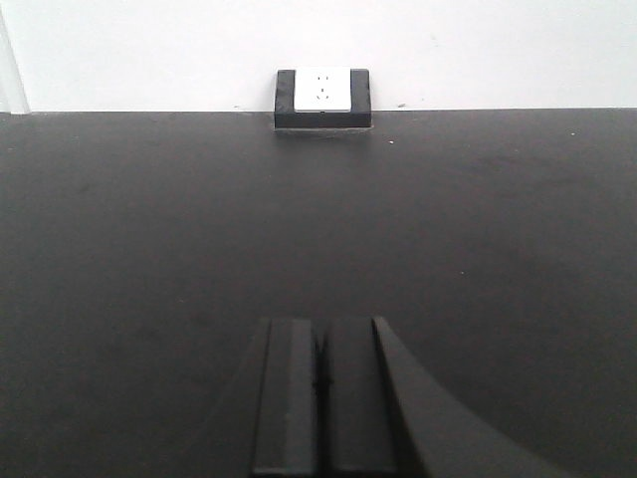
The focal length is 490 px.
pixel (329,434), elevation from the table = 7 in
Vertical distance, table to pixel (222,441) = 7 in
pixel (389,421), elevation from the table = 7 in
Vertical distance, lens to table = 10 in
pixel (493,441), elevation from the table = 7 in
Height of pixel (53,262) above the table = 0 in
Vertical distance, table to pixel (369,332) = 7 in
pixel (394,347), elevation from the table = 7 in
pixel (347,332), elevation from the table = 7 in
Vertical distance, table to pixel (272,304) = 0 in
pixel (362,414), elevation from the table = 7 in
